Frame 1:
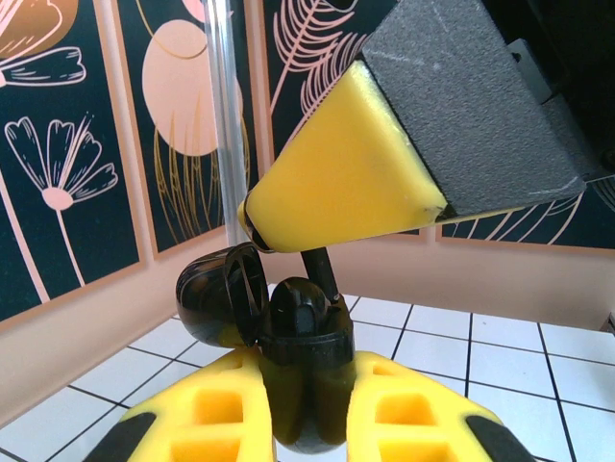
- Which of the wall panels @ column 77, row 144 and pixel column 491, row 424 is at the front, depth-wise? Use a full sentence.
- Measured from the camera, the closer of the wall panels @ column 77, row 144 and pixel column 491, row 424 is pixel column 491, row 424.
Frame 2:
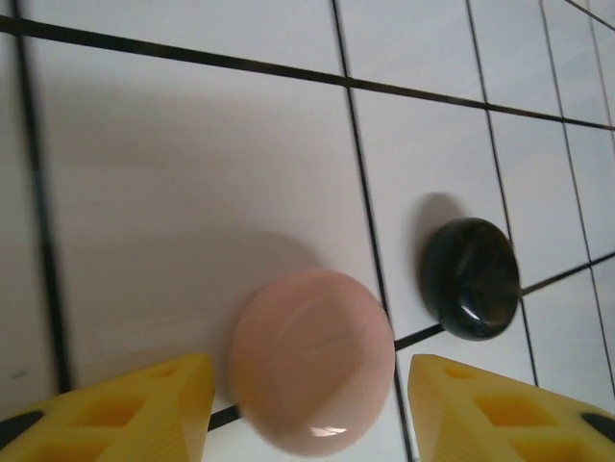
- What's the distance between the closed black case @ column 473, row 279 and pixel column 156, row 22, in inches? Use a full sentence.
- A string stretched from the closed black case @ column 473, row 279 to pixel column 156, row 22 would measure 5.2 inches.
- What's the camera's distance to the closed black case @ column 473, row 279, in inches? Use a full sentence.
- From the look of it, the closed black case @ column 473, row 279 is 5.5 inches from the camera.
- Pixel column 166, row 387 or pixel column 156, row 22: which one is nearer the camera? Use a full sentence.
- Out of pixel column 166, row 387 and pixel column 156, row 22, closest to the camera is pixel column 166, row 387.
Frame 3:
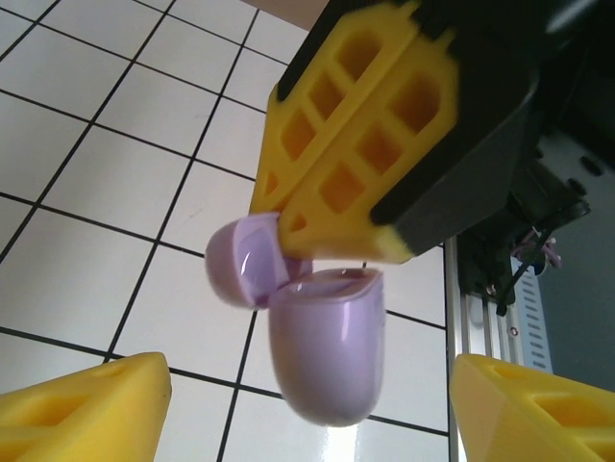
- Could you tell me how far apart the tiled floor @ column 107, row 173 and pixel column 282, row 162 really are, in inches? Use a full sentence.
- From the tiled floor @ column 107, row 173 to pixel column 282, row 162 it is 12.1 inches.
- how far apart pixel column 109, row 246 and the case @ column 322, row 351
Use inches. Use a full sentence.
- A straight line from pixel column 109, row 246 to the case @ column 322, row 351 would be 11.9 inches long.
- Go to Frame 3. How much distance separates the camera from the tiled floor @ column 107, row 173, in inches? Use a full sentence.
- From where the picture was taken, the tiled floor @ column 107, row 173 is about 13.7 inches away.
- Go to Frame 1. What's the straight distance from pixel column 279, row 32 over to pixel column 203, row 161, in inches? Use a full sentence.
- Measured in 3D, the distance from pixel column 279, row 32 to pixel column 203, row 161 is 11.7 inches.
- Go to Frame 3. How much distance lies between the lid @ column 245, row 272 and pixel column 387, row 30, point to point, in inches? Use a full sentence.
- distance from the lid @ column 245, row 272 to pixel column 387, row 30 is roughly 2.3 inches
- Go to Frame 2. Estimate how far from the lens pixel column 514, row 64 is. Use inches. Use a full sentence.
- Along the camera's viewing axis, pixel column 514, row 64 is 8.9 inches out.
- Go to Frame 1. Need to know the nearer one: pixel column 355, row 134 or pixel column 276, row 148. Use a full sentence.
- For pixel column 355, row 134 versus pixel column 276, row 148, closer to the camera is pixel column 355, row 134.
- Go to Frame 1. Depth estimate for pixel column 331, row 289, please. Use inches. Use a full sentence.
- The camera is separated from pixel column 331, row 289 by 3.5 inches.
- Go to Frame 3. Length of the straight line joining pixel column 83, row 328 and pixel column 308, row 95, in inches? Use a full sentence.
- The distance separating pixel column 83, row 328 and pixel column 308, row 95 is roughly 10.9 inches.
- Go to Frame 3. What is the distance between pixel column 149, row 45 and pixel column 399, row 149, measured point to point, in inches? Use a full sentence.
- Pixel column 149, row 45 and pixel column 399, row 149 are 17.9 inches apart.
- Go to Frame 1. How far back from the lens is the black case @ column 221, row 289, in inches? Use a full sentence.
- The camera is separated from the black case @ column 221, row 289 by 3.0 inches.
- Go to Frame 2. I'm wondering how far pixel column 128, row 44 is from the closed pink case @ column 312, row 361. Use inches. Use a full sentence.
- Taking depth into account, the closed pink case @ column 312, row 361 and pixel column 128, row 44 are 3.7 inches apart.
